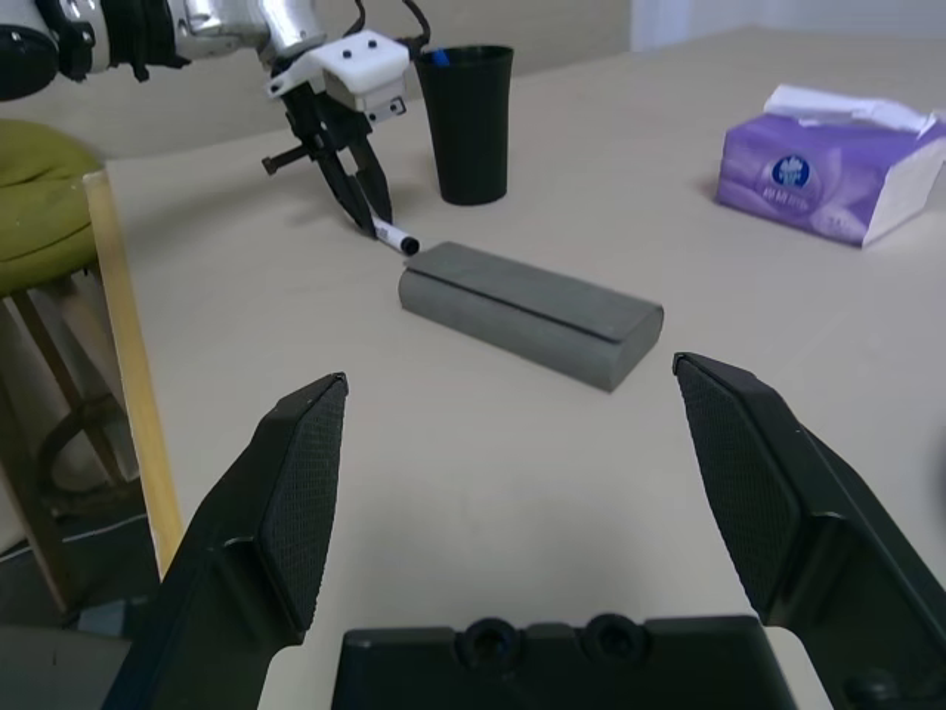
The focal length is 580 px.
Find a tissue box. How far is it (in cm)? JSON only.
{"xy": [828, 161], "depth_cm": 39.4}
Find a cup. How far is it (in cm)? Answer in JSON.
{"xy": [469, 120], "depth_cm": 47.1}
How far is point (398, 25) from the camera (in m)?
1.031
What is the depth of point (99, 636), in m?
0.378
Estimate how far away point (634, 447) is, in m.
0.275
